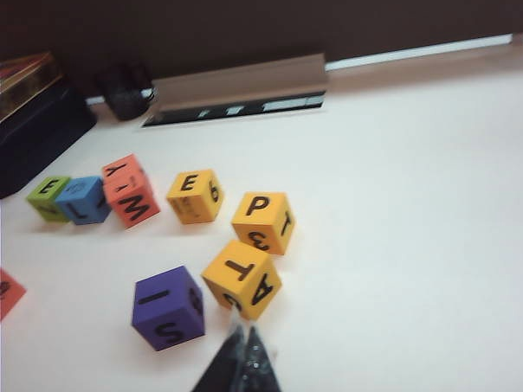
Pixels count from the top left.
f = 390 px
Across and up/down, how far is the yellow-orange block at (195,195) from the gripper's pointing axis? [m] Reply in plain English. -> To center the yellow-orange block at (195,195) on the tool axis, the gripper moves 0.105 meters left and 0.184 meters down.
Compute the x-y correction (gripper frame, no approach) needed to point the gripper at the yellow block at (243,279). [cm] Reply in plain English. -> The in-plane displacement from the gripper axis to the yellow block at (243,279) amounts to 3.1 centimeters left and 18.3 centimeters down.
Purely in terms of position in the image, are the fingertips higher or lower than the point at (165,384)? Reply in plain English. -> In the image, the fingertips appear higher than the point at (165,384).
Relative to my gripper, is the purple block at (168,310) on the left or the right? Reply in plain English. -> With respect to the fingers, the purple block at (168,310) is located on the left.
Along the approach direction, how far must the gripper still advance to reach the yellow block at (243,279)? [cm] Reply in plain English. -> Measured along the approach axis, the fingertips are short of the yellow block at (243,279) by 19.9 centimeters.
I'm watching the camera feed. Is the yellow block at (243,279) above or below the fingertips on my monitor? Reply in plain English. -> In the photo, the yellow block at (243,279) is above the fingertips.
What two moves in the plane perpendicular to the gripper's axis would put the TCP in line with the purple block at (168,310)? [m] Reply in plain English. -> To center the purple block at (168,310) on the tool axis, the gripper moves 0.098 meters left and 0.204 meters down.
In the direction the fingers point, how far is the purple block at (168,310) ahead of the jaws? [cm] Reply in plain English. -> The gripper's remaining advance to be level with the purple block at (168,310) is 18.1 centimeters.
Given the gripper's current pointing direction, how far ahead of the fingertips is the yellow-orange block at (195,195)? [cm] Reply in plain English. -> The approach depth from the fingertips to the yellow-orange block at (195,195) is about 34.0 centimeters.
